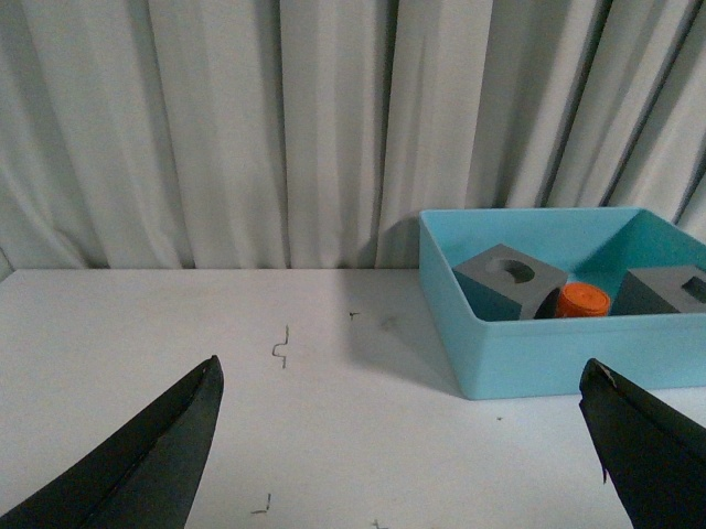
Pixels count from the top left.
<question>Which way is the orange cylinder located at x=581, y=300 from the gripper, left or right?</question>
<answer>right</answer>
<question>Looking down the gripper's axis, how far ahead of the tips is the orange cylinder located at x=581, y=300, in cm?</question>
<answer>29.0cm</answer>
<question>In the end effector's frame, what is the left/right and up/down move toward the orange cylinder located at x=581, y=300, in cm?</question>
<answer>22.3cm right, then 17.8cm down</answer>
